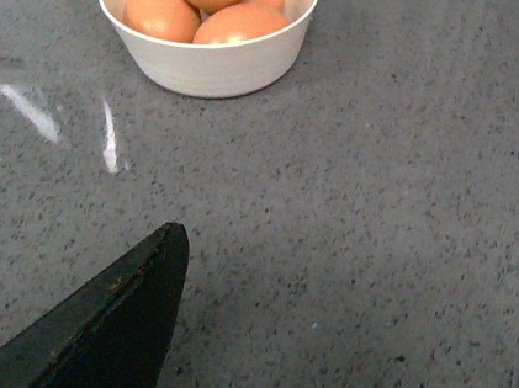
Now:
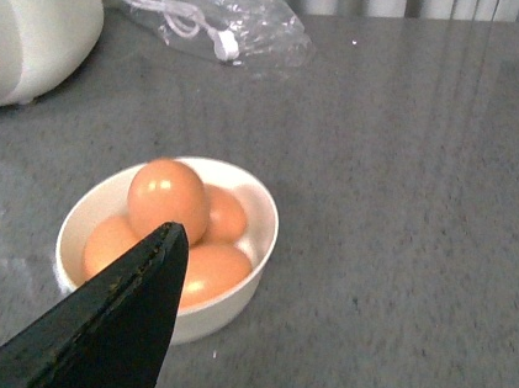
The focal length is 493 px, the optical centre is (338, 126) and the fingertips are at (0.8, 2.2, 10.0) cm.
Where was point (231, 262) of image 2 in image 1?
[271, 16]
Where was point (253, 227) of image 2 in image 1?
[291, 3]
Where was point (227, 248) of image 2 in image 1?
[268, 8]
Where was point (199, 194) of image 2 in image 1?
out of view
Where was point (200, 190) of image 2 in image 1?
out of view
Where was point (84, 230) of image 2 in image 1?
out of view
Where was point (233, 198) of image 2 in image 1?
out of view
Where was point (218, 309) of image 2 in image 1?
[261, 55]
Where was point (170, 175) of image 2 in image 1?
out of view
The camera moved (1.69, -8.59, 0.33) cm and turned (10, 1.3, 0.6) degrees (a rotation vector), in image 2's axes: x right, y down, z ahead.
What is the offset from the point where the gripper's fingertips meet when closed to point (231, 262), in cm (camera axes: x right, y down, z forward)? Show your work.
Same point in image 1: (271, 16)
Lens distortion: small
With the camera's turn undone = (271, 16) rotated by (-10, -1.3, -0.6) degrees = (261, 104)
Disparity in y = 104 − 262 = -158 px
Pixels from centre = 104 − 126 = -22 px
Depth = (focal length × move down − pixels from centre × move ahead) ÷ disparity = (493 × (-8.59) − (-22) × 0.33) ÷ (-158) = (-4234.87 − (-7.26)) ÷ (-158) = -4227.61 ÷ (-158) = 26.8 cm
Right of the camera = (x − centre x) × depth ÷ focal length = (231 − 338) × 26.8 ÷ 493 = -5.8 cm
Down from the camera = (y − centre y) × depth ÷ focal length = (262 − 126) × 26.8 ÷ 493 = 7.4 cm
Offset = (right, down, depth) − fingertips = (-5.8, 7.4, 26.8) − (0.8, 2.2, 10.0) = (-6.6, 5.2, 16.8) cm
Between the fingers? no
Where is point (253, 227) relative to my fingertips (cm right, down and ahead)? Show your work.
Same point in image 1: (291, 3)
Lens distortion: small
With the camera's turn undone = (291, 3) rotated by (-10, -1.3, -0.6) degrees = (280, 92)
Disparity in y = 92 − 227 = -135 px
Pixels from centre = 92 − 126 = -34 px
Depth = (focal length × move down − pixels from centre × move ahead) ÷ disparity = (493 × (-8.59) − (-34) × 0.33) ÷ (-135) = (-4234.87 − (-11.22)) ÷ (-135) = -4223.65 ÷ (-135) = 31.3 cm
Right of the camera = (x − centre x) × depth ÷ focal length = (253 − 338) × 31.3 ÷ 493 = -5.4 cm
Down from the camera = (y − centre y) × depth ÷ focal length = (227 − 126) × 31.3 ÷ 493 = 6.4 cm
Offset = (right, down, depth) − fingertips = (-5.4, 6.4, 31.3) − (0.8, 2.2, 10.0) = (-6.2, 4.2, 21.3) cm
Between the fingers? no
